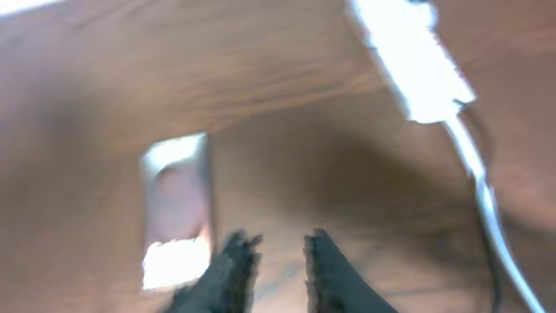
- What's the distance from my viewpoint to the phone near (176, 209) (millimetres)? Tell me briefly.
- The phone near (176, 209) is at a depth of 328mm.
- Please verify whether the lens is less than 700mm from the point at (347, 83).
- Yes.
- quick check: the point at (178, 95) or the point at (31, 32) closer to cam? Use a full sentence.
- Of the two, the point at (178, 95) and the point at (31, 32), the one nearest the camera is the point at (178, 95).
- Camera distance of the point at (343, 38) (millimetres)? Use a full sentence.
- The estimated depth of the point at (343, 38) from the camera is 403mm.
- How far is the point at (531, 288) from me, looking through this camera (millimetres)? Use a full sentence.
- From the viewpoint of this photo, the point at (531, 288) is 255mm away.
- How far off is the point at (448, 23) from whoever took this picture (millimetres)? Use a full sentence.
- In this image, the depth of the point at (448, 23) is roughly 393mm.
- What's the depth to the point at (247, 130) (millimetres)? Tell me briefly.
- The depth at the point at (247, 130) is 360mm.
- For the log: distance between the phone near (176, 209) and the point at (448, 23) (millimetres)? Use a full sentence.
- The straight-line distance between the phone near (176, 209) and the point at (448, 23) is 442mm.
